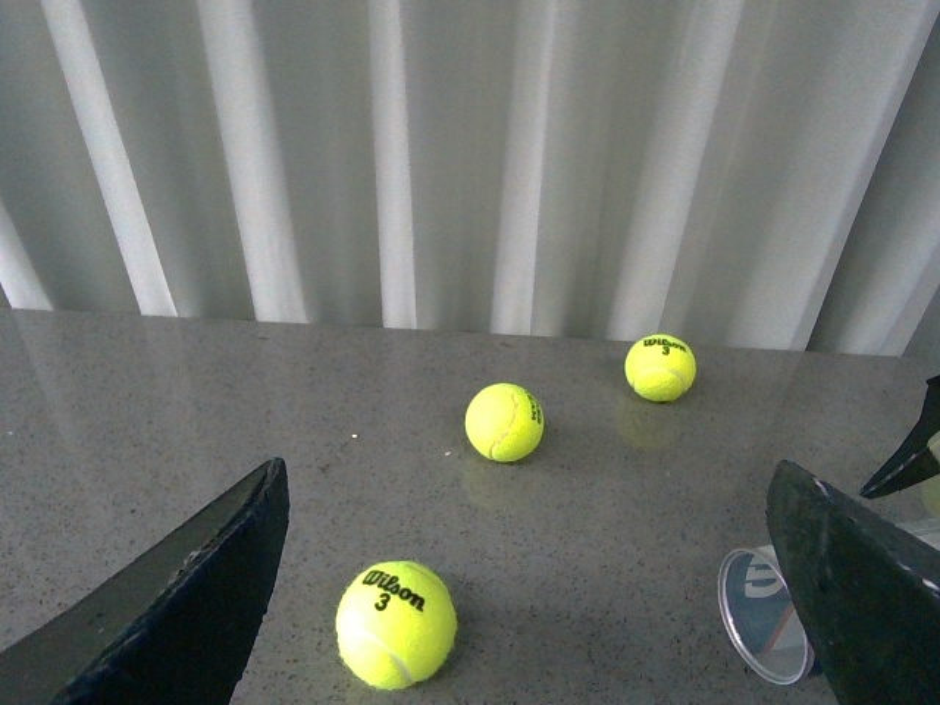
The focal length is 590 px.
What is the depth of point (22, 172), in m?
0.633
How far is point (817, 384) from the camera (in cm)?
65.8
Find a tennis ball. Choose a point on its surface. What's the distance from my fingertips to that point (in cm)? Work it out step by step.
Where the fingertips would meet: at (520, 484), depth ≈ 10.2 cm
Tennis ball: at (397, 617), depth ≈ 31.2 cm
Ahead = object depth - fingertip depth = 31.2 - 10.2 = 21.0 cm
Right of the fingertips ≈ -4.7 cm
Down from the fingertips ≈ 11.6 cm
Total distance = √(ahead² + right² + down²) = √(21.0² + (-4.7)² + 11.6²) = 24.4 cm
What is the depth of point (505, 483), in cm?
48.8
